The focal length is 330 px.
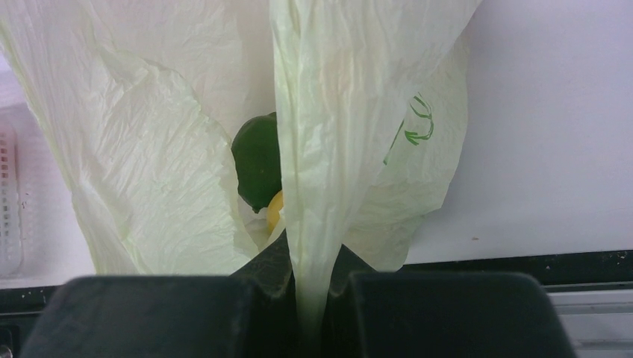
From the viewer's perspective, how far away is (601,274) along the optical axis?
264 millimetres

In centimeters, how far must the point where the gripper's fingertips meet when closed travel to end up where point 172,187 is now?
8.9

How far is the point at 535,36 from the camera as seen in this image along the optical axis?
0.903 ft

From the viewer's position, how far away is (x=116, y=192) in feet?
0.63

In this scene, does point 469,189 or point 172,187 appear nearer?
point 172,187

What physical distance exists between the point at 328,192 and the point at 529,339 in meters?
0.06

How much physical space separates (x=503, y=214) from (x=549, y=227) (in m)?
0.04

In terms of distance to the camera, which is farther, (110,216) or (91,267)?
(91,267)

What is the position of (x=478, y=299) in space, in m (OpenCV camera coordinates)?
(0.016, 0.012, 0.031)

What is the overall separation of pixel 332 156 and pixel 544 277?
28.2cm

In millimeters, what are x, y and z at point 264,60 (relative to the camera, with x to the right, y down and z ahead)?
(-50, -120, 328)

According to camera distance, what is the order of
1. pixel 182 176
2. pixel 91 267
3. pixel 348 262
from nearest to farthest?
pixel 348 262 → pixel 182 176 → pixel 91 267

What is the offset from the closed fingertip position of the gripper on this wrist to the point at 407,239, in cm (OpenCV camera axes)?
(8.8, 3.7, 14.5)

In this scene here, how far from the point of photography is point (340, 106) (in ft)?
0.30

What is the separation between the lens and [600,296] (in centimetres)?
26.4

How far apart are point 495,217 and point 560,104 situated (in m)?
0.11

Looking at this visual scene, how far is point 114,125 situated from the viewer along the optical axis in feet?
0.64

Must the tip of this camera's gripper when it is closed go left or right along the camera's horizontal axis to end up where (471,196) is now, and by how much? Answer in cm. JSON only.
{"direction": "right", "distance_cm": 14.4}

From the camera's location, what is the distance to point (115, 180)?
19.3 centimetres

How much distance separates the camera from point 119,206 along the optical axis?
19.3 cm

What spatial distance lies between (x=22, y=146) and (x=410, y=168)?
0.49 meters

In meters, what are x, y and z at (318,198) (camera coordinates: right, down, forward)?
(0.001, 0.005, 0.088)

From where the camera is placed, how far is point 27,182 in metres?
0.42

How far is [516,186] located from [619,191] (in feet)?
0.25

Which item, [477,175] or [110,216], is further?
[477,175]

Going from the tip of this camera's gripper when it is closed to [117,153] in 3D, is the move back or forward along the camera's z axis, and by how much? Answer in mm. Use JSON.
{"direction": "forward", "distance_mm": 45}

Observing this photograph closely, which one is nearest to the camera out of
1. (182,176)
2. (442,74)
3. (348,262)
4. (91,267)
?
(348,262)
